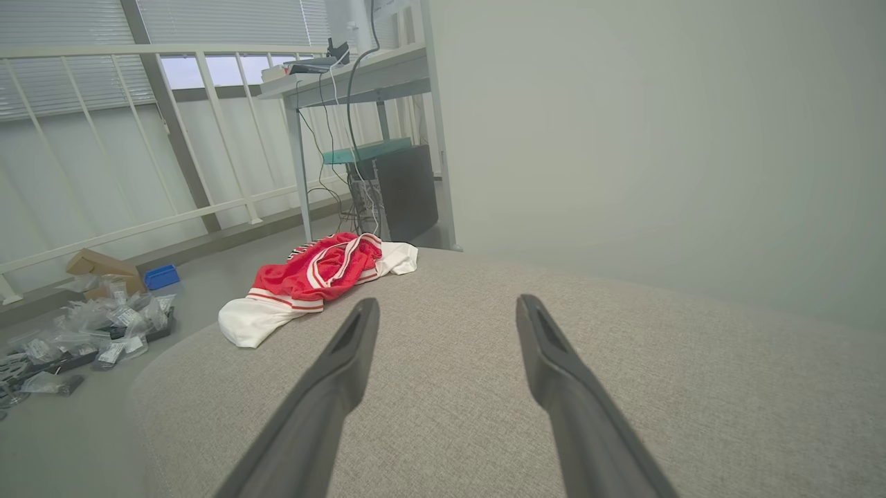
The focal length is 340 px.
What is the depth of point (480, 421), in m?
0.251
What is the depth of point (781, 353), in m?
0.273
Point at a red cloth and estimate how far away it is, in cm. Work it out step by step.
Pixel: (330, 265)
Edges: (271, 299), (379, 239)
Span in the image = √((379 − 271)² + (299 − 239)²) = 124 px
Actual span ≈ 17.7 cm
Distance from the camera = focal length × actual span / span in the image = 340 × 17.7 / 124 = 48.5 cm
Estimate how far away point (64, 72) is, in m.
1.486
